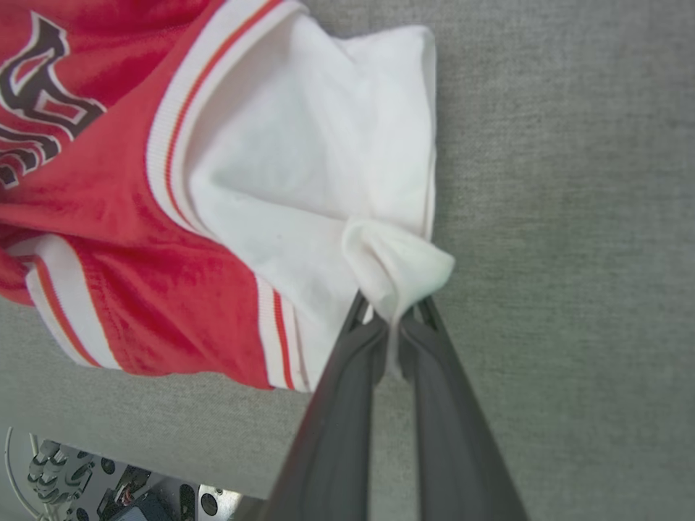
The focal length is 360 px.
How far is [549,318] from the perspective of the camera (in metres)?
0.11

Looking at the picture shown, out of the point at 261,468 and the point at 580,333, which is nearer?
the point at 580,333

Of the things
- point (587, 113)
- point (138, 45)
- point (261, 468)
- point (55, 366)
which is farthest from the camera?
point (55, 366)

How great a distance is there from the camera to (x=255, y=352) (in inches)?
5.30

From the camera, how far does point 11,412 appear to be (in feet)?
0.71

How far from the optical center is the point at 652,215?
0.09m

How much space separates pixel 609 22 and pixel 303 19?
9.0 centimetres

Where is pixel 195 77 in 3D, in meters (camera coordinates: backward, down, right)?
(-0.101, -0.051, -0.042)

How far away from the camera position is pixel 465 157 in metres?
0.11

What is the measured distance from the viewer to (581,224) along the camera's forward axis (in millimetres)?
101

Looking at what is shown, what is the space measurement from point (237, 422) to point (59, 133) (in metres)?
0.14

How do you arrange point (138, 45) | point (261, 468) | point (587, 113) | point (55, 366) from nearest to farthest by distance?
1. point (587, 113)
2. point (138, 45)
3. point (261, 468)
4. point (55, 366)

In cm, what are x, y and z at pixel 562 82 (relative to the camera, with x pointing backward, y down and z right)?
(-9.8, -5.4, 6.4)

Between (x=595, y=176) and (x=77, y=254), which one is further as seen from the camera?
(x=77, y=254)

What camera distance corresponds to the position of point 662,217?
3.68 inches

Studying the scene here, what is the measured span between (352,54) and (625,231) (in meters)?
0.10

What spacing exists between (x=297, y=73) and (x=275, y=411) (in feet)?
0.41

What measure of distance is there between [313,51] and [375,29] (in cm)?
2.5

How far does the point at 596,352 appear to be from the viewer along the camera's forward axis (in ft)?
0.34

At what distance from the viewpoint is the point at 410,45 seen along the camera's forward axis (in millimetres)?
95

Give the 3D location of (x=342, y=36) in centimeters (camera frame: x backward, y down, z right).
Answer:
(-11.6, -7.5, -0.2)

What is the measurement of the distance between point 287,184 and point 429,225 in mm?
45

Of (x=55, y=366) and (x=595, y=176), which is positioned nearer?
(x=595, y=176)
